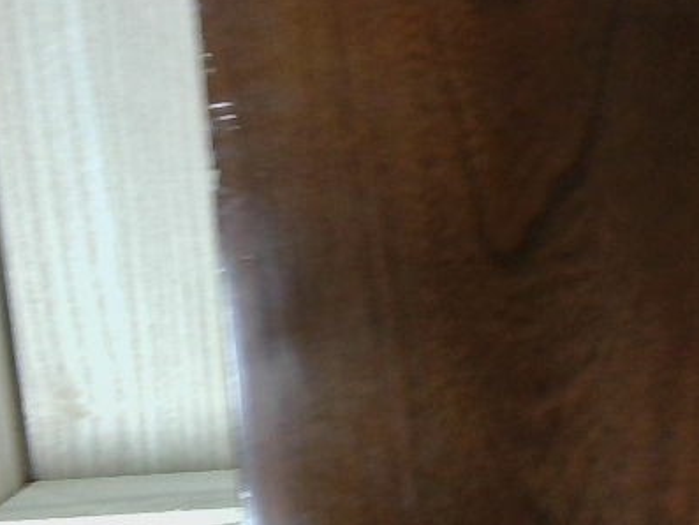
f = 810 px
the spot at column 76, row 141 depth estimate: 0.359 metres
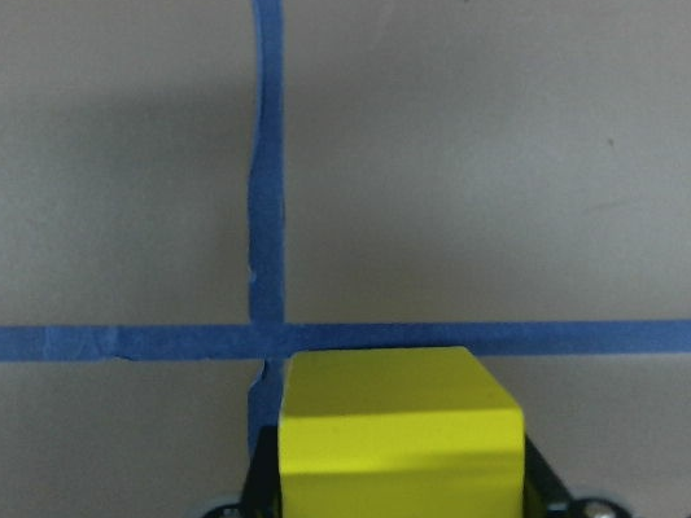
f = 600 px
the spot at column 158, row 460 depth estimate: 0.181 metres
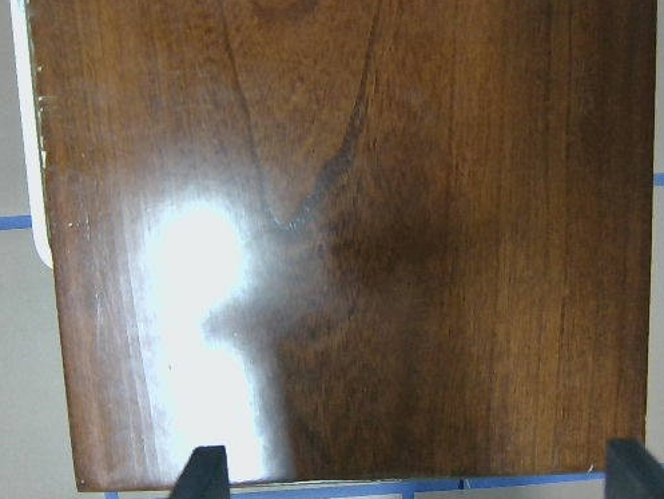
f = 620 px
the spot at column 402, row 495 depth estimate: 0.512 metres
